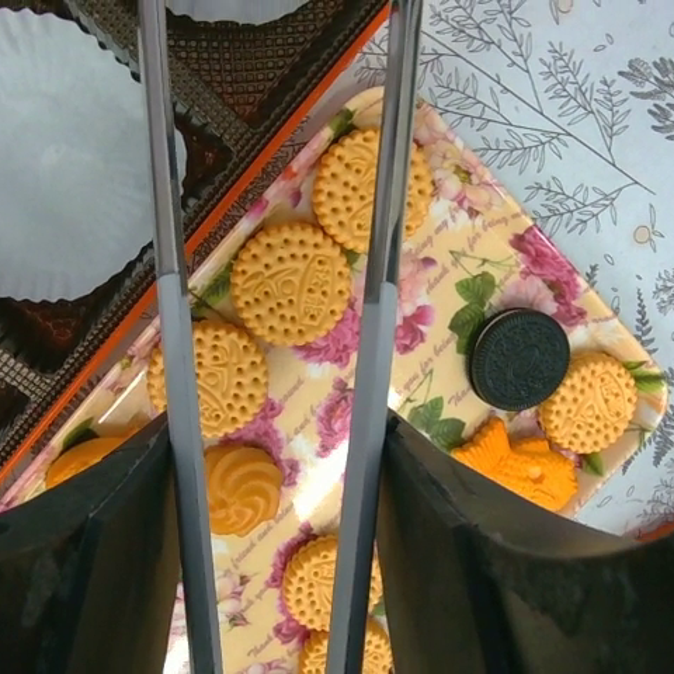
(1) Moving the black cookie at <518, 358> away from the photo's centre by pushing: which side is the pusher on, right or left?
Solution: Left.
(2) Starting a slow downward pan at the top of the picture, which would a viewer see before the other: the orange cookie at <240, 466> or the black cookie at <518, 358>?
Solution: The black cookie.
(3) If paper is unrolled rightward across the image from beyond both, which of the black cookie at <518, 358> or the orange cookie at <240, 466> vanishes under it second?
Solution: The black cookie.
